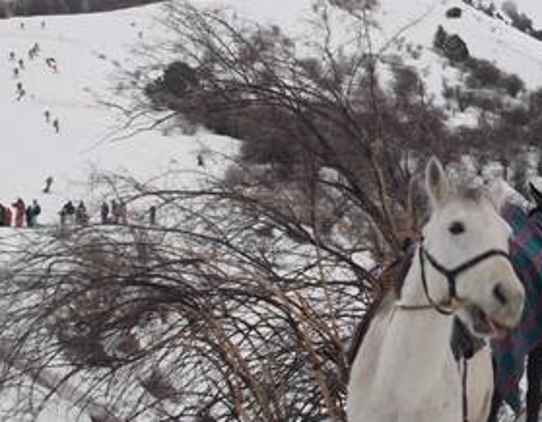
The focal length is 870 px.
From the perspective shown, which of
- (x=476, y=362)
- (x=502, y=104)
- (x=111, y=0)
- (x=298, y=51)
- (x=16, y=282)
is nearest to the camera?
(x=476, y=362)

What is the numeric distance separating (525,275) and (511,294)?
8.28 feet

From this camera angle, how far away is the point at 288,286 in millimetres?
7207

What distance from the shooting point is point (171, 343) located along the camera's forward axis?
7057mm

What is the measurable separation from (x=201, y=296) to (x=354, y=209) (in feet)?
5.54

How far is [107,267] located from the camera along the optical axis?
23.1 ft

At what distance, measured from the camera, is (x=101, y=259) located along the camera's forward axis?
7.08 meters

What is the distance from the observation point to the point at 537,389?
5.79m

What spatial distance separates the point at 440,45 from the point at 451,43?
45.7 inches

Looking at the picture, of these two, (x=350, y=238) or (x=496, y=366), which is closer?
(x=496, y=366)

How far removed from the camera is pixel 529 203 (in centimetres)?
700

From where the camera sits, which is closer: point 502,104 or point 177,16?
point 177,16

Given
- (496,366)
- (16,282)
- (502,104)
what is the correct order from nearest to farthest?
(496,366), (16,282), (502,104)

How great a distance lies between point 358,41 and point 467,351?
4081 mm

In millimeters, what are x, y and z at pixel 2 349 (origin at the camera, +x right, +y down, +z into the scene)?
(-2059, 1083, 7211)

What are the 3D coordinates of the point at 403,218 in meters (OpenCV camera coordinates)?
(1.14, 0.06, 7.51)

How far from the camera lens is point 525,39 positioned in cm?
7104

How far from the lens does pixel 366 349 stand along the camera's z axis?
3982 millimetres

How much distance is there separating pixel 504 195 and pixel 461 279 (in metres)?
1.97

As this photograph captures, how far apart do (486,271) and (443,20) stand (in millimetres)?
66269

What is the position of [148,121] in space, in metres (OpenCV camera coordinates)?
(-1.04, -0.77, 7.87)

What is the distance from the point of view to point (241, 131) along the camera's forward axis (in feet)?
25.3

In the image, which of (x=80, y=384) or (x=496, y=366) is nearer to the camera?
(x=496, y=366)
